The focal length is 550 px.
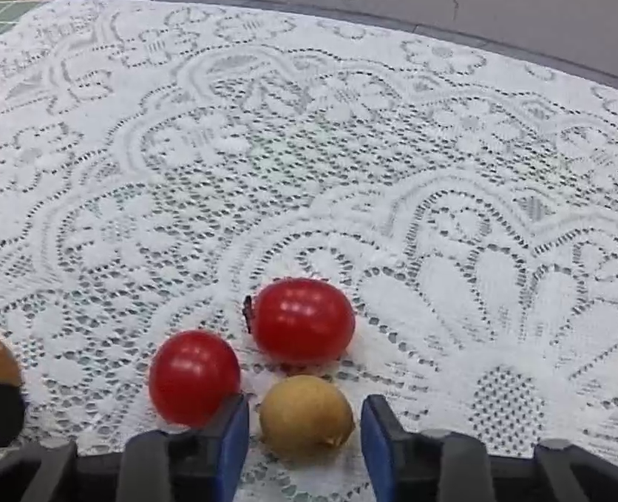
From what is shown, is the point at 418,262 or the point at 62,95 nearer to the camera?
the point at 418,262

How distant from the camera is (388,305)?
8.38 inches

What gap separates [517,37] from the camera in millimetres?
1292

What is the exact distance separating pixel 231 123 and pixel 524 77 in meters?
0.202

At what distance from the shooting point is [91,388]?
0.186 metres

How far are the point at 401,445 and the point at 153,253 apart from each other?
0.159 m

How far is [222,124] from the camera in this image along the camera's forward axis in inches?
11.79

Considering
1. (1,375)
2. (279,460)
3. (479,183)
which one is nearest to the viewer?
(1,375)

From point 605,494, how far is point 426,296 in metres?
0.147

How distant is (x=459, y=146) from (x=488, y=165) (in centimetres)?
2.1

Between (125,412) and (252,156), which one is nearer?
(125,412)

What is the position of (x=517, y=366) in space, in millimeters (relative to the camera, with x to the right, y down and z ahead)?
(77, 42, 192)

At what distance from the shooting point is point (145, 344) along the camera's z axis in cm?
19.9

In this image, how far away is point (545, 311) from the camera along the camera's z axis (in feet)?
0.689

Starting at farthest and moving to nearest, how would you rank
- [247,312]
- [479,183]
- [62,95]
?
[62,95]
[479,183]
[247,312]

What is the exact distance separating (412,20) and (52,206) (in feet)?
4.354

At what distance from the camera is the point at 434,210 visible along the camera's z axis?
0.251m

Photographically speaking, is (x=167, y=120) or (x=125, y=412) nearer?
(x=125, y=412)

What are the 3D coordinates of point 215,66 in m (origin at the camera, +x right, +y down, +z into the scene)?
(-0.062, -0.123, 0.350)

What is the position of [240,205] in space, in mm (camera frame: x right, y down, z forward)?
(-31, -21, 253)

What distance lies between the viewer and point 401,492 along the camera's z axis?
0.096 meters

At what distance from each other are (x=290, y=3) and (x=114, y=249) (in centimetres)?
140.7

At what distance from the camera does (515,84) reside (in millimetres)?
340
